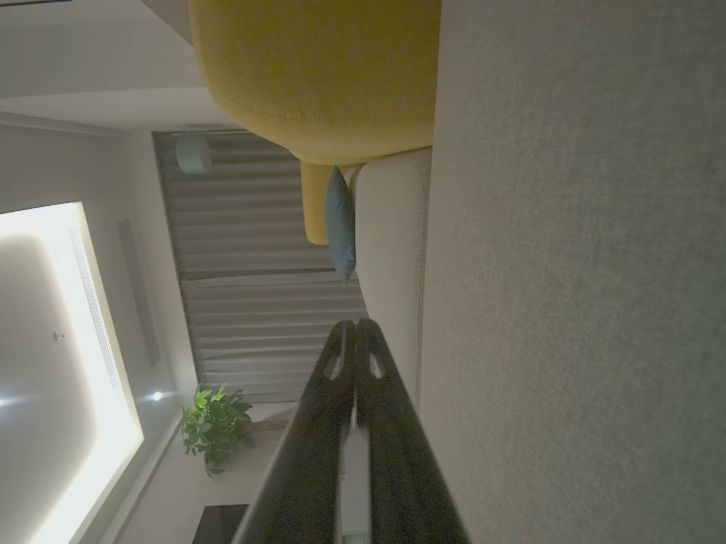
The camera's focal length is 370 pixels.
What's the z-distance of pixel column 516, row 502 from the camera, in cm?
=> Looks like 21.9 centimeters.
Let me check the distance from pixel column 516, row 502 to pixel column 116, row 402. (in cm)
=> About 361.8 centimeters.
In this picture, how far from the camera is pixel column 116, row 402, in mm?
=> Estimated at 2962 millimeters.
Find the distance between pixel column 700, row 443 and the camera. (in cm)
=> Roughly 11.5 centimeters.
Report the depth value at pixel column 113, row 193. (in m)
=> It's 3.267 meters away.
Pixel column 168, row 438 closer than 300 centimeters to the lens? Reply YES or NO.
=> NO
